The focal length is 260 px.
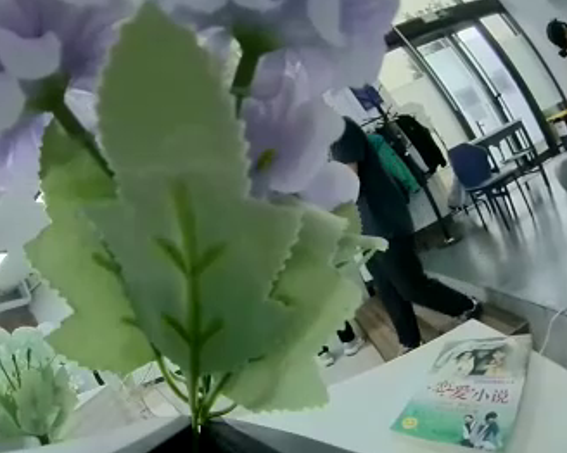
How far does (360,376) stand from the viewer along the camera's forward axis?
1.499 ft

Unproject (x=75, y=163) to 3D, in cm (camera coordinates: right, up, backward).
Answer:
(-6.4, 2.4, -6.8)

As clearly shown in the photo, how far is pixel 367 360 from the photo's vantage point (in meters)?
1.817

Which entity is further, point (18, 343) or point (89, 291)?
point (18, 343)

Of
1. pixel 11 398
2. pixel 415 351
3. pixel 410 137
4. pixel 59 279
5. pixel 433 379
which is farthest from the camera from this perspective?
pixel 410 137

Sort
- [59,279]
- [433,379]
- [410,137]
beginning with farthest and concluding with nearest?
[410,137] → [433,379] → [59,279]

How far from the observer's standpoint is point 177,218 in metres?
0.072

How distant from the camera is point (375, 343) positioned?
186.8 centimetres

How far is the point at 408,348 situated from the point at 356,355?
1.626ft

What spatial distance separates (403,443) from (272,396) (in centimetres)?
30.3

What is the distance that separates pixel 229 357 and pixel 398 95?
4157mm

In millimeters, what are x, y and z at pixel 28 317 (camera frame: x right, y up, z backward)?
(-3947, -1247, -2661)

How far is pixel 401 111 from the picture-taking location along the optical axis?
341.1 cm

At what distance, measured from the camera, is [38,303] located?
282.1 centimetres

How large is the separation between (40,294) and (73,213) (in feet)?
15.612

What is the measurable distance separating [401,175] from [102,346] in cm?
339.1

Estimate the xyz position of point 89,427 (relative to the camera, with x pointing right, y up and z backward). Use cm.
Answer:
(-98.0, -104.4, -84.5)

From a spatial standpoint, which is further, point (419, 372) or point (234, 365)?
point (419, 372)

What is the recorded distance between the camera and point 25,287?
2917 mm

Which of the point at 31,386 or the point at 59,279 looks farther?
the point at 31,386

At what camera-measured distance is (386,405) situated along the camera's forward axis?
0.345 m

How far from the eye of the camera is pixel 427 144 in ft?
9.937

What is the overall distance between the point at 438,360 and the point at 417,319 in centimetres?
157.5
